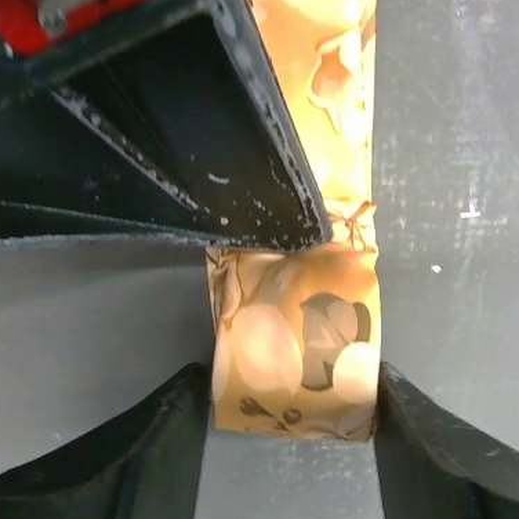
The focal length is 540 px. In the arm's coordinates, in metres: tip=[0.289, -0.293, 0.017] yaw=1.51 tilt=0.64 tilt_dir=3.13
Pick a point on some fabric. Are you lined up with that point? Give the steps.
Fabric: at (297, 316)
Going straight down, the gripper lands at: (287, 376)
Offset right in the image ≈ 0.003 m
Offset up in the image ≈ 0.025 m
Image right, in the arm's axes = (cos(yaw), sin(yaw)) = (cos(1.51), sin(1.51)) = (0.061, 0.998)
Image up, in the arm's axes = (-sin(yaw), cos(yaw)) = (-0.998, 0.061)
Move = offset right × image right + offset up × image up = 0.003 × (0.061, 0.998) + 0.025 × (-0.998, 0.061) = (-0.025, 0.005) m
New position = tip + move = (0.289, -0.293) + (-0.025, 0.005) = (0.264, -0.288) m
Distance to move = √((-0.025)² + 0.005²) = 0.025 m
Lined up (within 0.02 m)? 0.025 ≥ 0.02, so no
